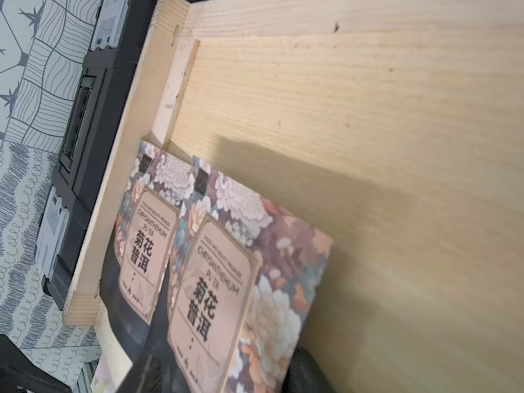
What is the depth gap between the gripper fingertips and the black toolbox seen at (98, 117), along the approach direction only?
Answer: About 32.9 cm, forward only.
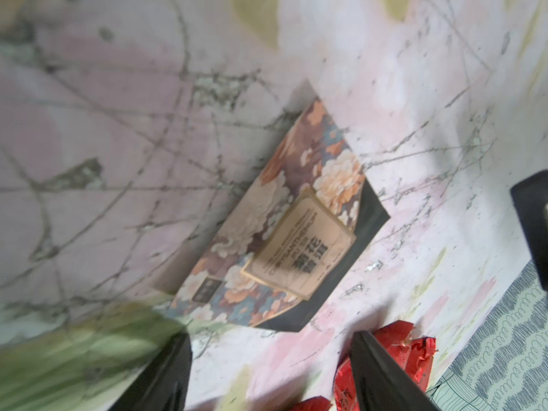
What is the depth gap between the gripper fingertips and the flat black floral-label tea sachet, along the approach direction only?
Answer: About 2.1 cm, forward only.
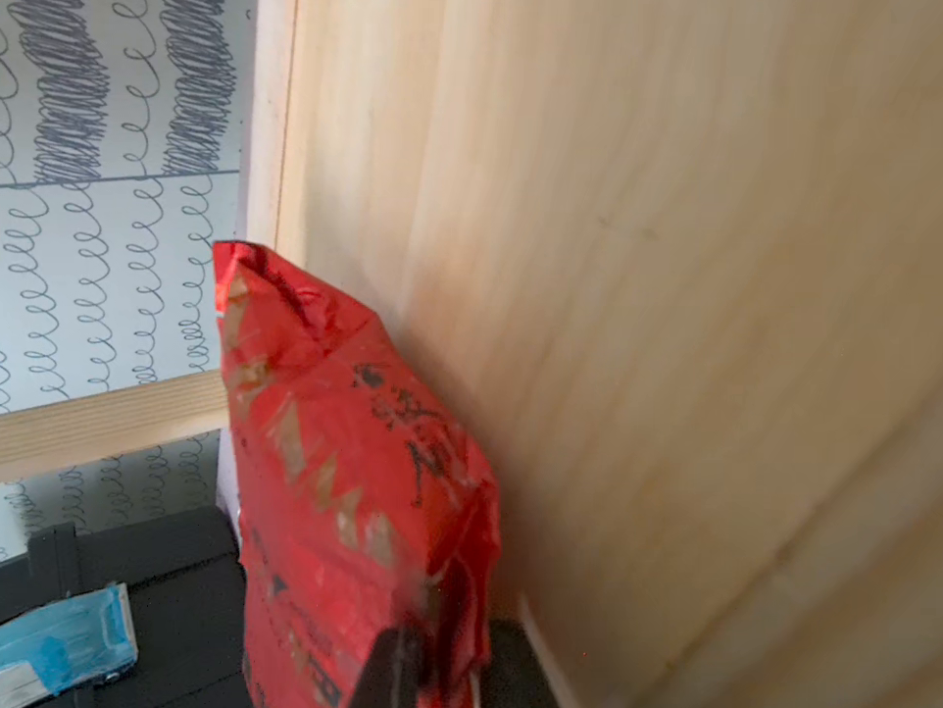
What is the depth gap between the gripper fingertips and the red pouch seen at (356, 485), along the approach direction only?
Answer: About 1.0 cm, forward only.
